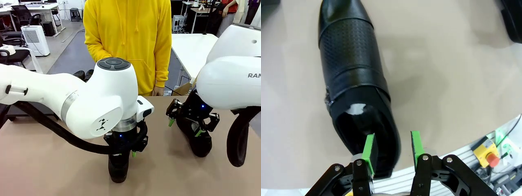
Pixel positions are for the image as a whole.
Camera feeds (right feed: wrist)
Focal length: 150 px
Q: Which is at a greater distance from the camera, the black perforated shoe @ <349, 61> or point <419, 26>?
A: point <419, 26>
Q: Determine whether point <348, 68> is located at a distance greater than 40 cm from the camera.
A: no
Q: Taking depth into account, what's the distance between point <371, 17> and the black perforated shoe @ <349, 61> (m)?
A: about 0.098 m
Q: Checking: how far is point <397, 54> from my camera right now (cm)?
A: about 22.1 cm
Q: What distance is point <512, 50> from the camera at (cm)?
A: about 22.5 cm
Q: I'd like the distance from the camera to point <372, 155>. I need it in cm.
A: about 12.1 cm
